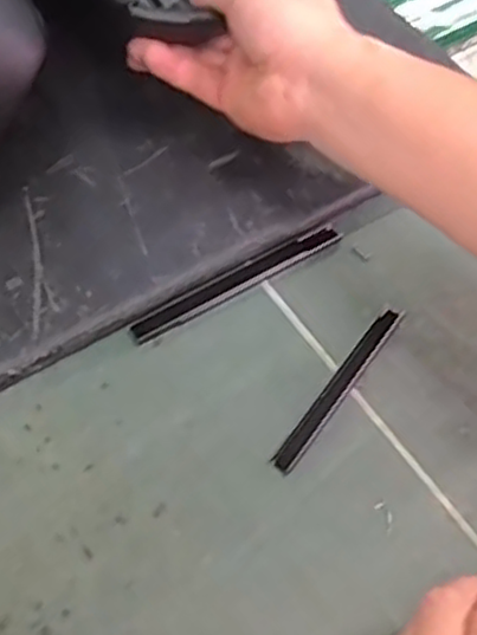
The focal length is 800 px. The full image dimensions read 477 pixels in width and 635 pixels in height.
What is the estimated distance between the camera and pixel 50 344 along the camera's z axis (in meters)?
0.426

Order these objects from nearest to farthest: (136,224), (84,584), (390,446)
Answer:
(84,584)
(390,446)
(136,224)

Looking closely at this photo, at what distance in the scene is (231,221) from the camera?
46.6 centimetres

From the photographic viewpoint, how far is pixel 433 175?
38.7 centimetres

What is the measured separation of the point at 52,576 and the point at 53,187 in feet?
0.728

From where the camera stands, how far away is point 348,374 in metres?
0.440

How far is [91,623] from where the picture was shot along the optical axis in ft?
1.221

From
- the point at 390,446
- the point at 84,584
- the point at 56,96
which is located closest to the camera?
the point at 84,584

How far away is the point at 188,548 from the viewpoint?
393 millimetres

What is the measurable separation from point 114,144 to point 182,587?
10.48 inches

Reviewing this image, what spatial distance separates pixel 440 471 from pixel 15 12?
30.9 centimetres

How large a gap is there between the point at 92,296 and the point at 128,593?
151 mm

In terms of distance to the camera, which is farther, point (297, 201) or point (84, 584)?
point (297, 201)

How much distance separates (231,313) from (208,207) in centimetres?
6.6

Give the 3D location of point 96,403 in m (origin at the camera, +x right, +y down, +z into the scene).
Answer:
(-0.075, 0.045, 0.426)

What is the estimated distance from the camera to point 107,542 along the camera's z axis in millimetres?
391

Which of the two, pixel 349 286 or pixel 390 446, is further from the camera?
pixel 349 286

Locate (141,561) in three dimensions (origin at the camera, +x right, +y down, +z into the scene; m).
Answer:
(-0.046, 0.112, 0.388)

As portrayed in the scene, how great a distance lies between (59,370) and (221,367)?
88mm

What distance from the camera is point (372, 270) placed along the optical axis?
0.476 metres

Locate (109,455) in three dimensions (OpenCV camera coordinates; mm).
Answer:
(-66, 69, 412)

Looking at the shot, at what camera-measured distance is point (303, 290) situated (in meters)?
0.468
